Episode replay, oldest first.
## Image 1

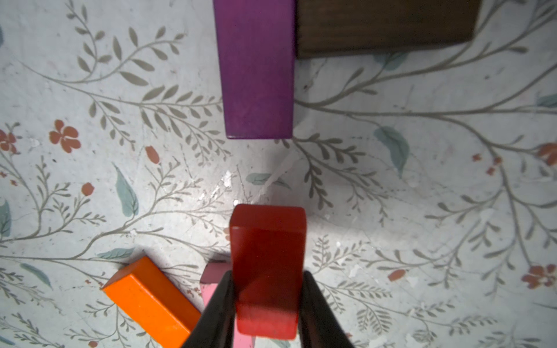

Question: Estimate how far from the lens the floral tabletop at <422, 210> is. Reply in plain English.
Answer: Looks like 10.5cm.

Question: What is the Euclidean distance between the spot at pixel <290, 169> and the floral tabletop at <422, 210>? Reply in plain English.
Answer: About 7.5cm.

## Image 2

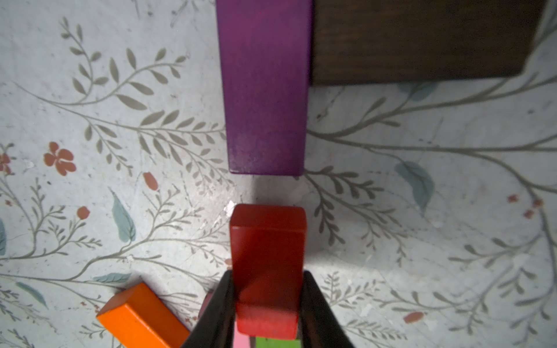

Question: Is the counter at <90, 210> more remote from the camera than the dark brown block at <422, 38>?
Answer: Yes.

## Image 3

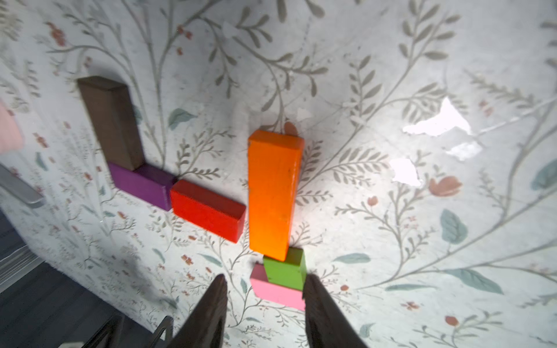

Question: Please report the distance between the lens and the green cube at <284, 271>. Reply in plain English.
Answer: 15.6cm or so.

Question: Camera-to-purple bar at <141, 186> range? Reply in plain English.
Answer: Looks like 16.7cm.

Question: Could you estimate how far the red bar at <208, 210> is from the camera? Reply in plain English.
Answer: Approximately 15.1cm.

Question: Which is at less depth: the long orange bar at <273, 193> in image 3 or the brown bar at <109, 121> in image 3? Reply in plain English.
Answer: The long orange bar sits closer.

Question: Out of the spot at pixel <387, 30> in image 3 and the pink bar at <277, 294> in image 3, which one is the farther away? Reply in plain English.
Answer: It's the pink bar at <277, 294> in image 3.

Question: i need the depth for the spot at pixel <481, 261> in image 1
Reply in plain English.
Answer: It's roughly 11.3cm from the lens.

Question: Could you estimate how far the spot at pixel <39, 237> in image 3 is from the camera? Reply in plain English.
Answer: 46.1cm.

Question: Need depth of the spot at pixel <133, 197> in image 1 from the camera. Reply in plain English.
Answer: Depth: 11.4cm.

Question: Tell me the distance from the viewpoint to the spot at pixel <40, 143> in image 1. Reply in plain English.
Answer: The spot at pixel <40, 143> in image 1 sits about 10.6cm away.

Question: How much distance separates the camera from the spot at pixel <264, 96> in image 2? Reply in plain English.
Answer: 6.5cm or so.

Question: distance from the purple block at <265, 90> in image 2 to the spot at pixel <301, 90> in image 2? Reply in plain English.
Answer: Somewhere around 1.2cm.

